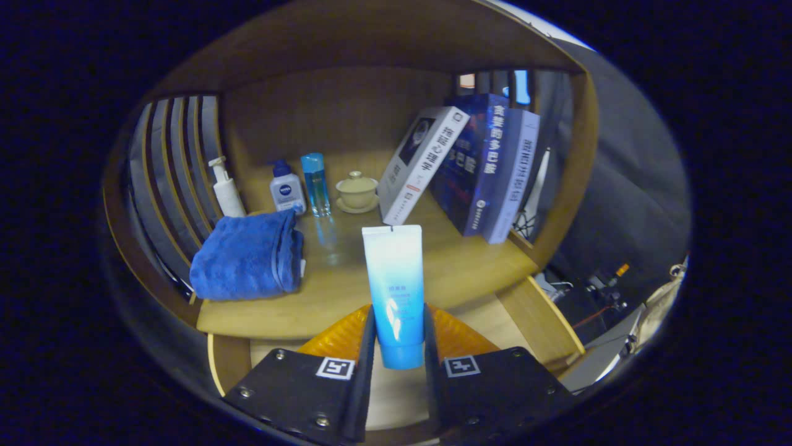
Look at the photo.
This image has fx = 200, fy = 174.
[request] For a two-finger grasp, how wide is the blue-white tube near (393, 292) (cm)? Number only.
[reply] 3.4
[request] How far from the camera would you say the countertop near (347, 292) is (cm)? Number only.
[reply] 24.1
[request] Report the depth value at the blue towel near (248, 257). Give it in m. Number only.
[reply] 0.198
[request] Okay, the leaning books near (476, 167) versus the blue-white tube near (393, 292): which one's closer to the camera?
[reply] blue-white tube
